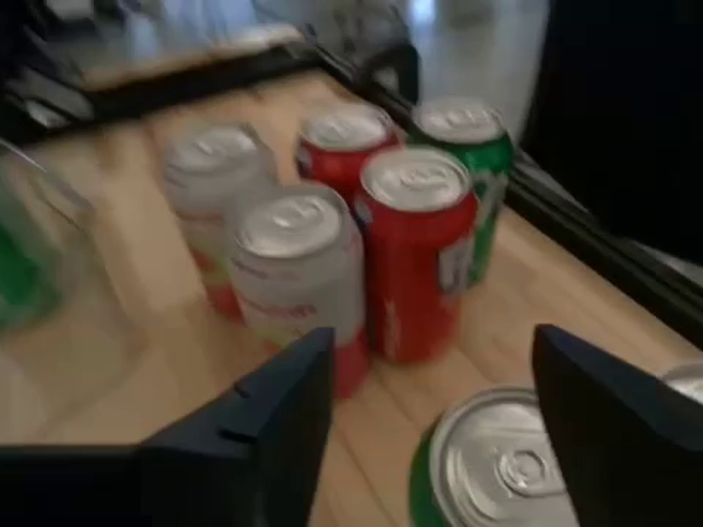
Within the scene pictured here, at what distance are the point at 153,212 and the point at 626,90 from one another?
1.323 m

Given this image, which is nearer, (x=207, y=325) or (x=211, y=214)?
(x=211, y=214)

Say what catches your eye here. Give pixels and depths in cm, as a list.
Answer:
- green can (494, 461): 13.3 cm

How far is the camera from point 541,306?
12.98 inches

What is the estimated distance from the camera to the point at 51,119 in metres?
0.536

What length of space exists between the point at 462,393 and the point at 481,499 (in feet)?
0.536

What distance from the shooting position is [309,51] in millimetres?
656

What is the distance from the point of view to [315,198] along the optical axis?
232 mm

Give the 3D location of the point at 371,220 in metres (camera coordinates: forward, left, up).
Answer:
(0.233, -0.010, 0.021)

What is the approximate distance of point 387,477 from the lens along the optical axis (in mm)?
253

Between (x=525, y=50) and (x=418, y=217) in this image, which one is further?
(x=525, y=50)

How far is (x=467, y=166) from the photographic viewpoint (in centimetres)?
26.7

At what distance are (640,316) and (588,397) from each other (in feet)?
0.951

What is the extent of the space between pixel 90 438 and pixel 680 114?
1422mm

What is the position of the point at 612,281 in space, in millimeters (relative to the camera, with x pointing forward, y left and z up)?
(338, -192, -13)

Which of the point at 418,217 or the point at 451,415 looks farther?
the point at 418,217

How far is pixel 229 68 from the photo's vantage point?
63.2cm

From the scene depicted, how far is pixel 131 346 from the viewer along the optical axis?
1.074 ft
